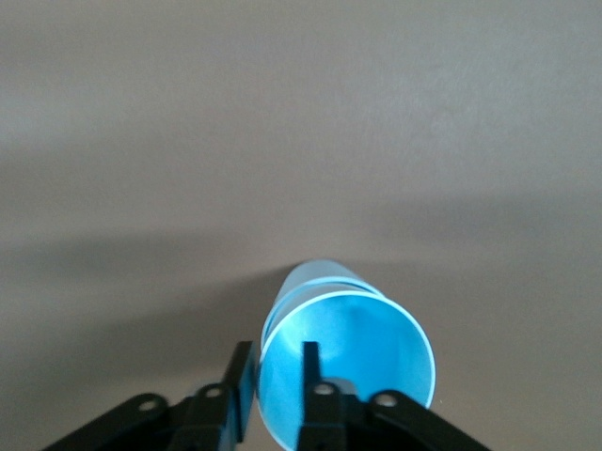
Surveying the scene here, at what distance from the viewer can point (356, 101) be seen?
0.835 feet

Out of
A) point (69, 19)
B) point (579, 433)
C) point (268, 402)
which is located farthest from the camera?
point (579, 433)

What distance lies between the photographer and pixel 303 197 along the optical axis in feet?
0.86

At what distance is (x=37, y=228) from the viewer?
0.25m

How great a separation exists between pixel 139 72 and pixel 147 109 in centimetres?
2.4

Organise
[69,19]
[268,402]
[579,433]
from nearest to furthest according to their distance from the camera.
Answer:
[268,402] → [69,19] → [579,433]

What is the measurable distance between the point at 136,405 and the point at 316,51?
0.761 feet

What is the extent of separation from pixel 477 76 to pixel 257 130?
0.16m

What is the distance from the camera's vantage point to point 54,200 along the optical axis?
0.826ft

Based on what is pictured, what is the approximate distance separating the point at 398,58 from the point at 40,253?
0.29m

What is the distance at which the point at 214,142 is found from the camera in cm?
25.2

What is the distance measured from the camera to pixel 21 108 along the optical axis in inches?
9.57

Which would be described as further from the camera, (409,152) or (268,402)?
(409,152)

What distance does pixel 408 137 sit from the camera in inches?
10.22

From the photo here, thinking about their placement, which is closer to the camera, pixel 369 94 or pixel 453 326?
pixel 369 94

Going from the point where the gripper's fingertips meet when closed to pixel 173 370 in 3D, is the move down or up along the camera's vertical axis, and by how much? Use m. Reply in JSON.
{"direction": "down", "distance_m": 0.048}

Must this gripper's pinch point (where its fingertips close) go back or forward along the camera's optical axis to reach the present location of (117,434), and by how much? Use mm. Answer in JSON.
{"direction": "back", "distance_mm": 68}

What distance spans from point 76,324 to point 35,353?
0.04 metres

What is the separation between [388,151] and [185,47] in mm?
156

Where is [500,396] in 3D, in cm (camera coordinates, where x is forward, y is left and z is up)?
(29.0, -15.9, -13.7)

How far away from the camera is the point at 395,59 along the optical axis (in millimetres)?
252

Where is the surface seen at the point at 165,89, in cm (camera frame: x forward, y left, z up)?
(24.6, 9.4, 9.3)

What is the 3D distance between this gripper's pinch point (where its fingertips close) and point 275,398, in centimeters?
2.0

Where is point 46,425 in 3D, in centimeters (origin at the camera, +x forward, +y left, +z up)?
(27.2, 19.3, -14.9)

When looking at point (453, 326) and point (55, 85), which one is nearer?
point (55, 85)

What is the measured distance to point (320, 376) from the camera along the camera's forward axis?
0.423ft

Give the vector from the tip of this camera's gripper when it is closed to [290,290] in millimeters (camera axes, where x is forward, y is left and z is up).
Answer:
(37, -4, 25)
